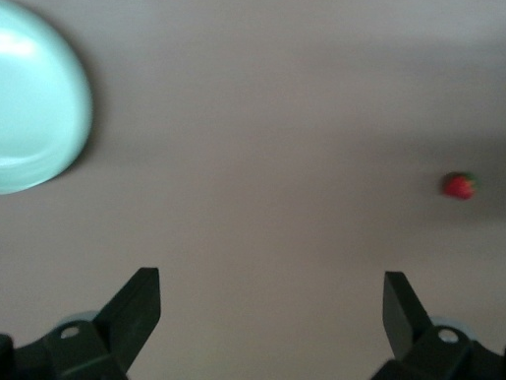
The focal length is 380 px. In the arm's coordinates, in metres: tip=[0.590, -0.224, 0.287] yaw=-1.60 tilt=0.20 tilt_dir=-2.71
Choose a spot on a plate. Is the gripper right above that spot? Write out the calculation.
Plate: at (33, 89)
Where the gripper would land: (264, 137)
Offset right in the picture ≈ -0.242 m
Offset up in the picture ≈ 0.064 m
Picture right, in the arm's axes = (cos(yaw), sin(yaw)) = (cos(-1.60), sin(-1.60)) = (-0.029, -1.000)
Picture up, in the arm's axes = (-sin(yaw), cos(yaw)) = (1.000, -0.029)
Move = offset right × picture right + offset up × picture up = -0.242 × (-0.029, -1.000) + 0.064 × (1.000, -0.029) = (0.071, 0.240) m
New position = tip + move = (0.590, -0.224) + (0.071, 0.240) = (0.661, 0.016) m
Length of the move = √(0.071² + 0.240²) = 0.250 m
Lined up (within 0.02 m)? 0.250 ≥ 0.02, so no
